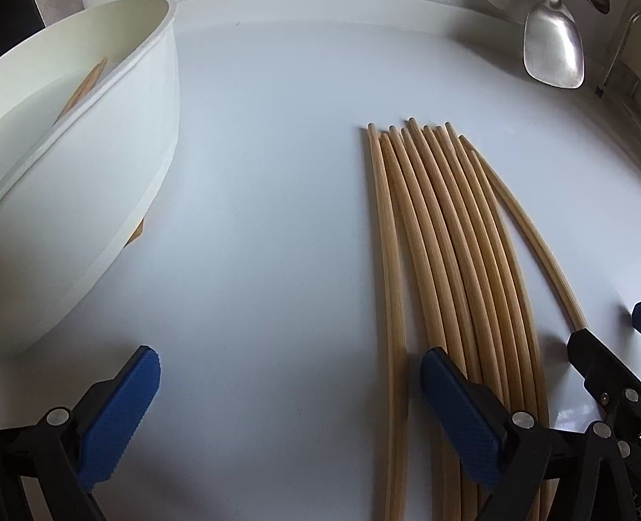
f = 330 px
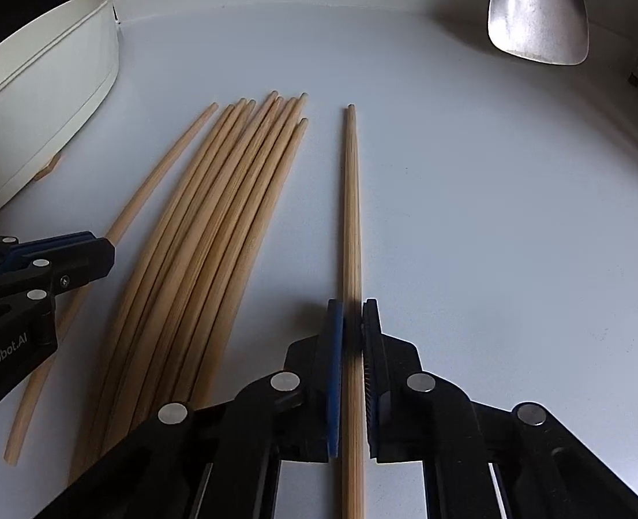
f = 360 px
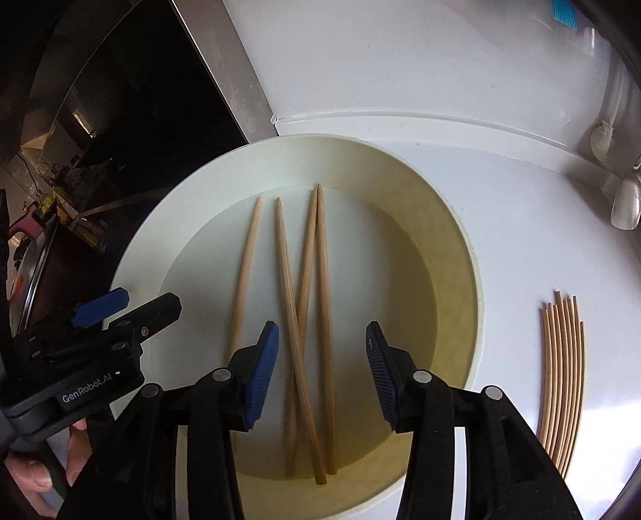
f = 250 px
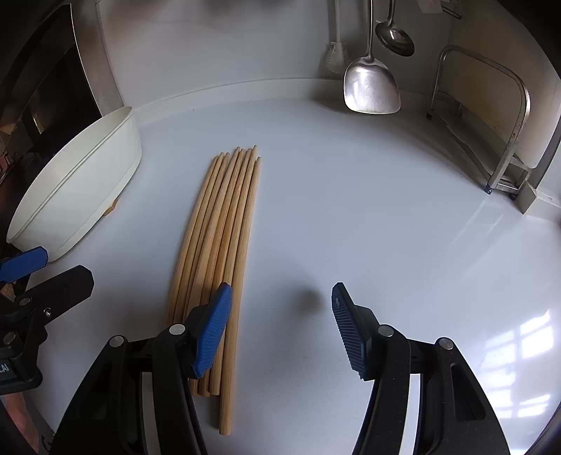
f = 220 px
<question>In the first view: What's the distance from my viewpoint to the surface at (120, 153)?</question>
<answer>It's 96 millimetres away.</answer>
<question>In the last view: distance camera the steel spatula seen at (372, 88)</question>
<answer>The steel spatula seen at (372, 88) sits about 239 millimetres away.</answer>
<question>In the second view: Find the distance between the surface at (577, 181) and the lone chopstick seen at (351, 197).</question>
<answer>Estimated: 132 millimetres.</answer>
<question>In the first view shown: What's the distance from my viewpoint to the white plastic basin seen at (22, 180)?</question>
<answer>I'd say 58 millimetres.</answer>
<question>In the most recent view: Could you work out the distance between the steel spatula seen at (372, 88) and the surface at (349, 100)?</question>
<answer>Around 43 millimetres, point to point.</answer>
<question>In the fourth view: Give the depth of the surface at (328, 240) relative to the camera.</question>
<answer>Somewhere near 156 millimetres.</answer>
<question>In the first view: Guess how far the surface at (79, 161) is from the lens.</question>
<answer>77 millimetres, roughly.</answer>
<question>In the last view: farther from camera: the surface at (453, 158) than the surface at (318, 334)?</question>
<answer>Yep</answer>
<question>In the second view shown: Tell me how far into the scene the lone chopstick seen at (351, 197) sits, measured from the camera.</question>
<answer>Close to 159 millimetres.</answer>
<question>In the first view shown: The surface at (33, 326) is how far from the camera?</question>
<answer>Depth: 91 millimetres.</answer>
